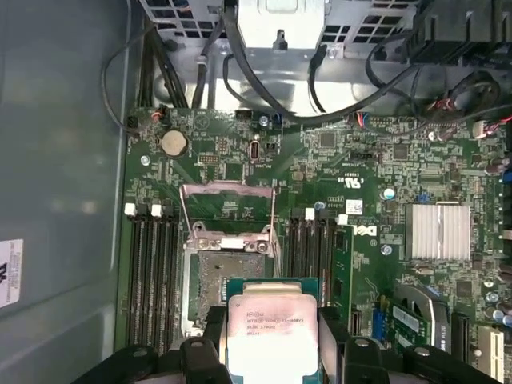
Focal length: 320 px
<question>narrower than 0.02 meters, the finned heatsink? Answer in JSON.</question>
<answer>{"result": false}</answer>
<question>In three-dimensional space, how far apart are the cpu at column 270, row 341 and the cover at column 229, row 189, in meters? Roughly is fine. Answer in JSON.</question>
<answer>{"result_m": 0.13}</answer>
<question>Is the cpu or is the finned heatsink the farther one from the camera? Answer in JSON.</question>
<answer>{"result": "finned heatsink"}</answer>
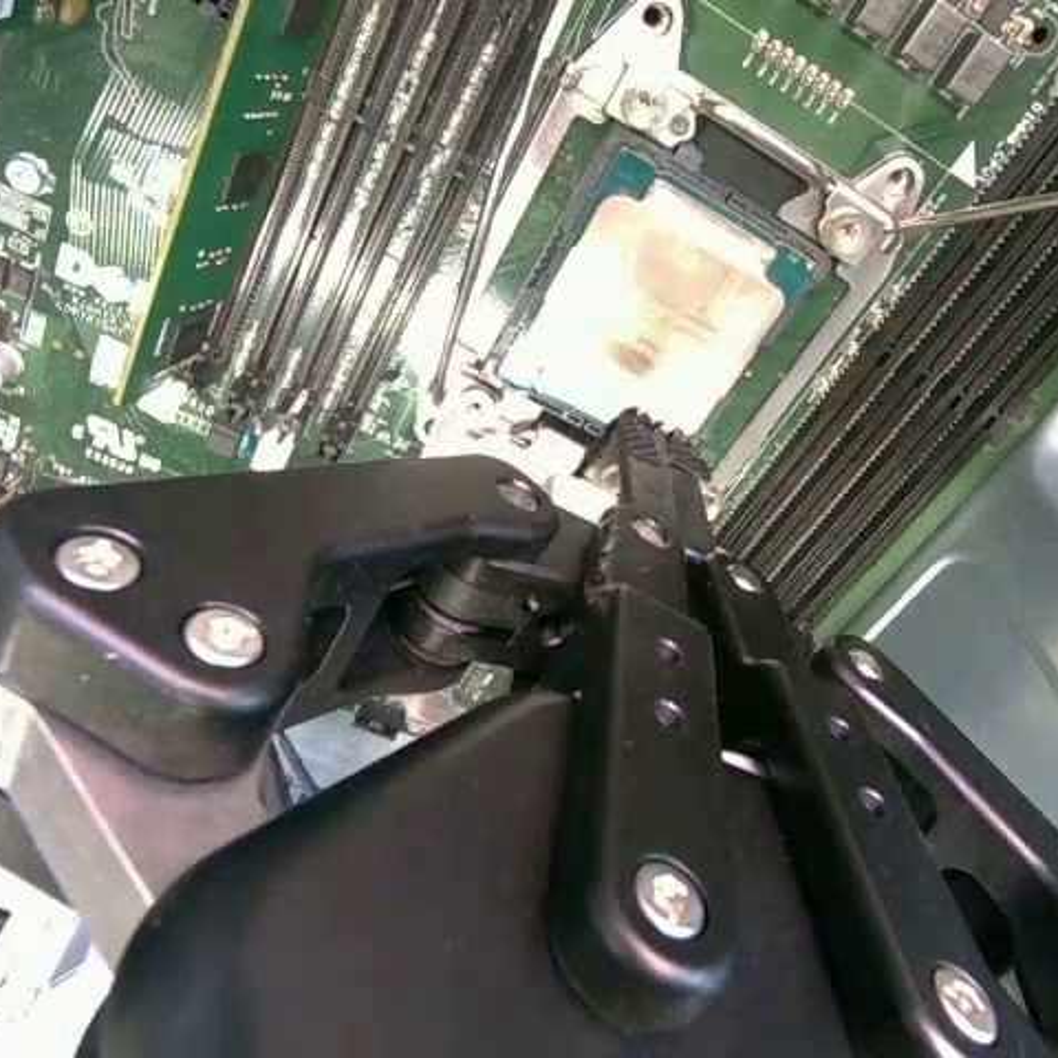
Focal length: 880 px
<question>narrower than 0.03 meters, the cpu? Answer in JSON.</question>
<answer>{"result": false}</answer>
